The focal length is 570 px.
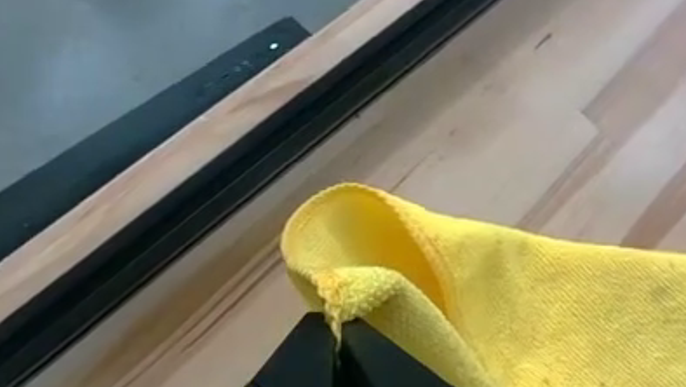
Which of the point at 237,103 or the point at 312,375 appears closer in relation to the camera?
the point at 312,375

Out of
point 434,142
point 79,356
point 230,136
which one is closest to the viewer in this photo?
point 79,356

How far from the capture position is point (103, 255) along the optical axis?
0.212 meters

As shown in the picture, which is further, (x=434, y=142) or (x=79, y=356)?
(x=434, y=142)

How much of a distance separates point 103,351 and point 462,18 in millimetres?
227

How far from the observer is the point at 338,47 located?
262 mm

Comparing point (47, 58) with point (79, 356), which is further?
point (47, 58)

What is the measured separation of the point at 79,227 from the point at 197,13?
112.2cm

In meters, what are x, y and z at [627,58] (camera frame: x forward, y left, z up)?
(0.311, -0.146, 0.069)

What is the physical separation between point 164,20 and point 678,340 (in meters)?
1.187

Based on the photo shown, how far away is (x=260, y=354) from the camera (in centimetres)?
21.9

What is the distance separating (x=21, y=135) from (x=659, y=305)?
1.133 m

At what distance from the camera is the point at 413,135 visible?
269mm

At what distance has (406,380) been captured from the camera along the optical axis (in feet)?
0.246

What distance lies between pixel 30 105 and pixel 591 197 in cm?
111.3

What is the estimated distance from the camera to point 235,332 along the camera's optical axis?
0.722ft

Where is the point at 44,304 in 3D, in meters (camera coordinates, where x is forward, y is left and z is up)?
(0.201, 0.113, -0.042)

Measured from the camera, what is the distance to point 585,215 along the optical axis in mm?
274

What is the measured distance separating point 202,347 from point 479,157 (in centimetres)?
15.2

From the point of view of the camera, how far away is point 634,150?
29.2 cm

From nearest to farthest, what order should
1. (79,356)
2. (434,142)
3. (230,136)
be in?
(79,356) < (230,136) < (434,142)

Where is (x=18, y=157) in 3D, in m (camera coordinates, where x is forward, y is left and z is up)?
(1.046, 0.630, 0.071)

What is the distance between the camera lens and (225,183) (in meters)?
0.234
